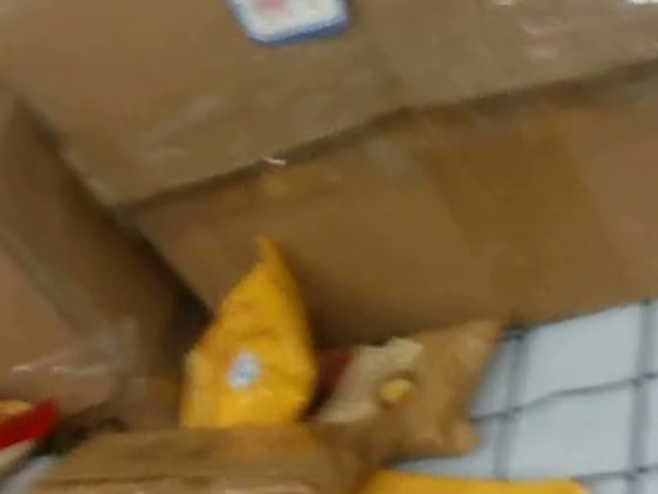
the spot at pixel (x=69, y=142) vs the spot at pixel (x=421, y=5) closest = spot at pixel (x=421, y=5)
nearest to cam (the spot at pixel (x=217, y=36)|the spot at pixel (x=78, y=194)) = spot at pixel (x=217, y=36)
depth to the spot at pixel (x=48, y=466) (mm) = 492
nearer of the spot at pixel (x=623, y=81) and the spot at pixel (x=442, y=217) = spot at pixel (x=623, y=81)
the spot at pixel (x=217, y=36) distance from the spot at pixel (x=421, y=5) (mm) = 70
